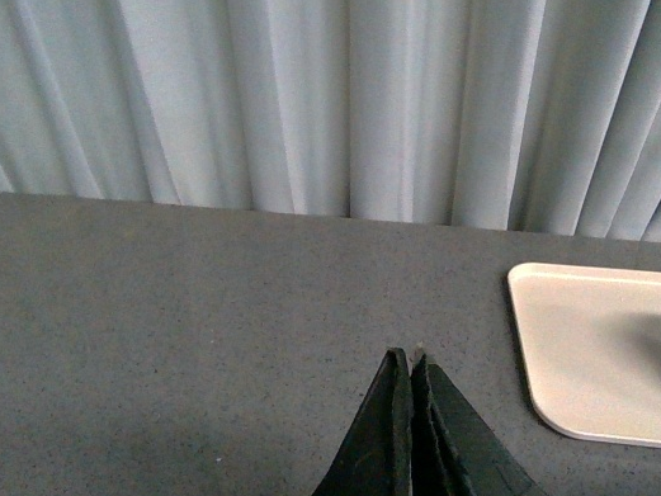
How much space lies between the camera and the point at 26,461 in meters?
0.350

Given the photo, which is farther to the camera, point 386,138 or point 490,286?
point 386,138

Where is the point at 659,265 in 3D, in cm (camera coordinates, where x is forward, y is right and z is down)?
(54.9, 37.2, 2.0)

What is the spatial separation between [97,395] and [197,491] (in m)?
0.130

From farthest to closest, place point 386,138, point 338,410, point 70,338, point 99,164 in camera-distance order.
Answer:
point 99,164
point 386,138
point 70,338
point 338,410

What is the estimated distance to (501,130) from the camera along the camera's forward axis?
0.545m

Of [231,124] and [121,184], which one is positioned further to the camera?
[121,184]

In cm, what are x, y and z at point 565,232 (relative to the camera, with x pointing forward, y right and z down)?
(61.3, 29.2, -1.9)

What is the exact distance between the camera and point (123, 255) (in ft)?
1.932

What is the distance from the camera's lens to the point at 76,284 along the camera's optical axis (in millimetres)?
536

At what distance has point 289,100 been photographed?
1.923 ft

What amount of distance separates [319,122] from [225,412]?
14.63 inches

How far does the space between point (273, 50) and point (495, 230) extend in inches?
13.33

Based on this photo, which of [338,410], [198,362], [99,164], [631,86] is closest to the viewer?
[338,410]

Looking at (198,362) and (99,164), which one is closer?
(198,362)

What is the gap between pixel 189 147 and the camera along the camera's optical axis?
65.3 cm

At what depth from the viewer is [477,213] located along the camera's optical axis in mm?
620

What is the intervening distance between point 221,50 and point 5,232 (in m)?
0.346

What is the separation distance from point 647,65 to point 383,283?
335mm

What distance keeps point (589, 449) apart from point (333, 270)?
0.300 m

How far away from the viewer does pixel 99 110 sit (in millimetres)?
655

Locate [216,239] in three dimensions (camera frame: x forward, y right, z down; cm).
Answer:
(62.1, -13.7, -1.1)

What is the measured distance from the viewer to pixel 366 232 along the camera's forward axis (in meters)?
0.630
